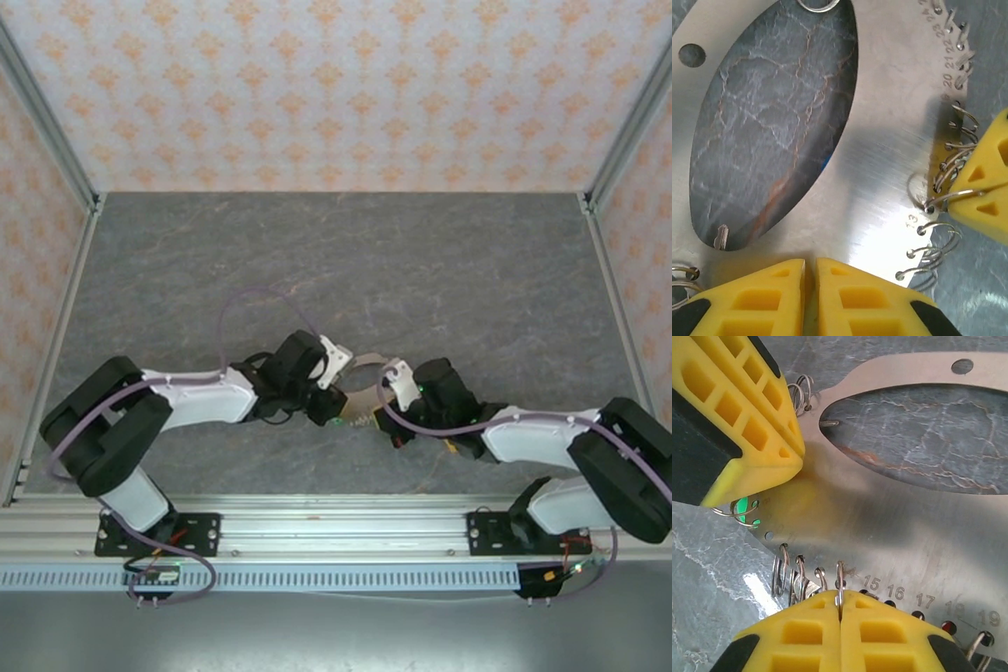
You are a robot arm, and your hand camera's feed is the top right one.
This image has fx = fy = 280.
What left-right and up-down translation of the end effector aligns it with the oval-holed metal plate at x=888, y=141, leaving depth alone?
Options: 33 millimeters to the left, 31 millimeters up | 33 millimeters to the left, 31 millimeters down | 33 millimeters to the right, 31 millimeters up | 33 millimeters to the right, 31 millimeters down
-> 33 millimeters to the right, 31 millimeters up
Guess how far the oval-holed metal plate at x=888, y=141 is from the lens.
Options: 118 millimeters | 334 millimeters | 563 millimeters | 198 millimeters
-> 118 millimeters
